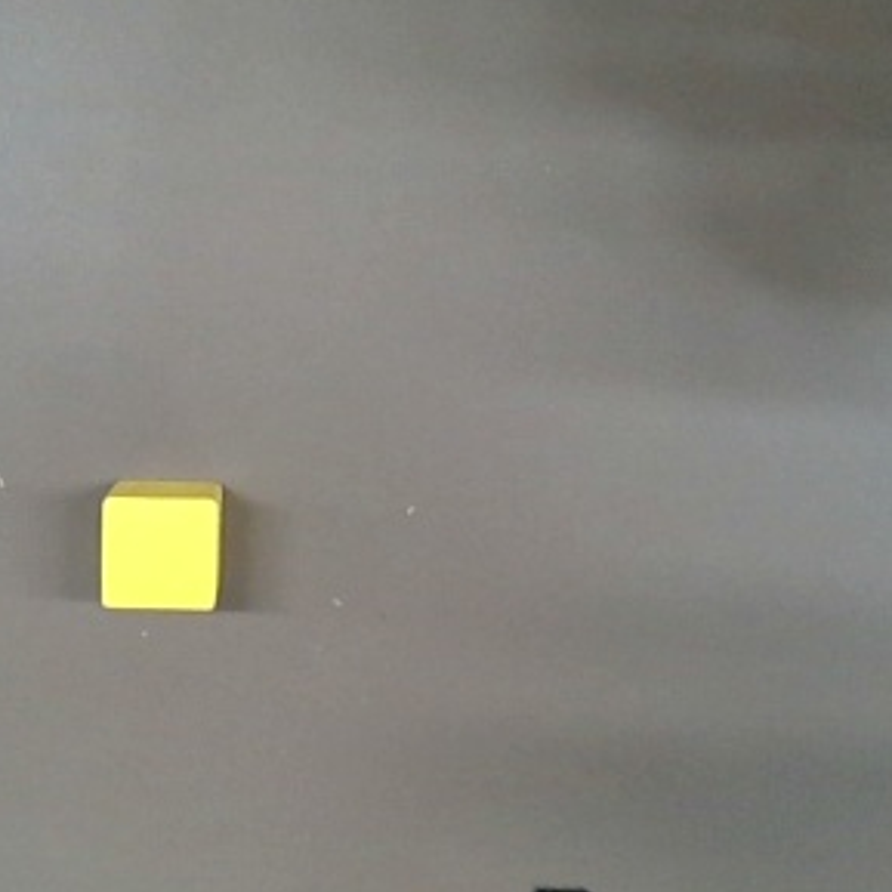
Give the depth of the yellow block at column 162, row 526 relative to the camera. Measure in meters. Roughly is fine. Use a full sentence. Seen from the camera, the yellow block at column 162, row 526 lies at a depth of 0.52 meters.
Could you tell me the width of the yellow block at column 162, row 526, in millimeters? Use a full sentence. The true width of the yellow block at column 162, row 526 is 51 millimeters.
